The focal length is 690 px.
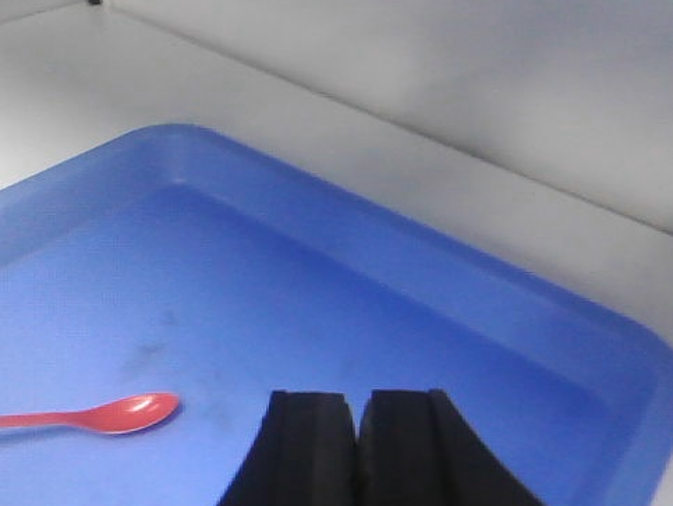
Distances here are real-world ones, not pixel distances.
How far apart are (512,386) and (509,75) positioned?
21.9 cm

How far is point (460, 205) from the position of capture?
423 mm

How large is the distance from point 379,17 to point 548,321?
0.868 ft

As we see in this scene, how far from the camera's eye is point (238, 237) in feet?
1.24

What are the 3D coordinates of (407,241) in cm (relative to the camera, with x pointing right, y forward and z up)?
(3.6, 34.3, 0.5)

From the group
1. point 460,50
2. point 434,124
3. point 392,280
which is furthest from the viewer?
point 434,124

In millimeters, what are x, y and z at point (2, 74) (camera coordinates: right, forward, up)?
(-250, 529, 134)

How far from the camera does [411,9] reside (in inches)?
18.08

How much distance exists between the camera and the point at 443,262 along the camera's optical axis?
1.098 feet

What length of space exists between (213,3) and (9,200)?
293 millimetres

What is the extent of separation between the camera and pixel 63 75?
0.53m

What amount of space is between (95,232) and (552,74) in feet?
0.92

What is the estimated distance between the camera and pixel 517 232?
40.5 centimetres

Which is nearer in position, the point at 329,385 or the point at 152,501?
the point at 152,501

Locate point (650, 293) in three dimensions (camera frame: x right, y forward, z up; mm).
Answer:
(168, 367, -22)

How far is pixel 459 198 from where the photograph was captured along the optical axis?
1.411 ft

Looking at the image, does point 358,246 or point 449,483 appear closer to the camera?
point 449,483

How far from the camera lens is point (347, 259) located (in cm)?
36.3

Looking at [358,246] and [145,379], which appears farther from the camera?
[358,246]

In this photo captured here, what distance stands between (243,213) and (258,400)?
135 mm

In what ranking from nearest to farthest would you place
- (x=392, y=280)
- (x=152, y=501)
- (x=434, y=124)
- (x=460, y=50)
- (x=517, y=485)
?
(x=517, y=485) → (x=152, y=501) → (x=392, y=280) → (x=460, y=50) → (x=434, y=124)

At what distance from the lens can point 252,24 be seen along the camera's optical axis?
555 millimetres

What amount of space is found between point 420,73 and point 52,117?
254mm
